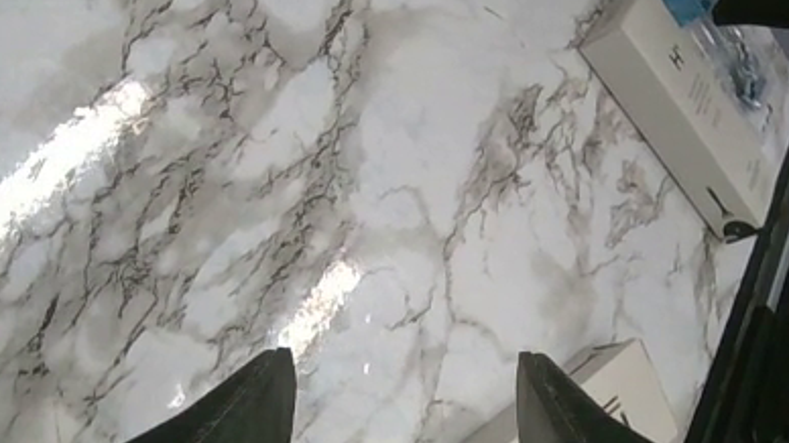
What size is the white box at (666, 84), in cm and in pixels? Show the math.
Actual size ~ 16.7 cm
Opposite edges: (613, 11), (764, 218)
Size in the image = sqrt((764 - 613)**2 + (218 - 11)**2) = 256 px
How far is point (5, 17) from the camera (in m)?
0.273
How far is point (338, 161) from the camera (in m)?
0.351
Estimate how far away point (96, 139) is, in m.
0.284
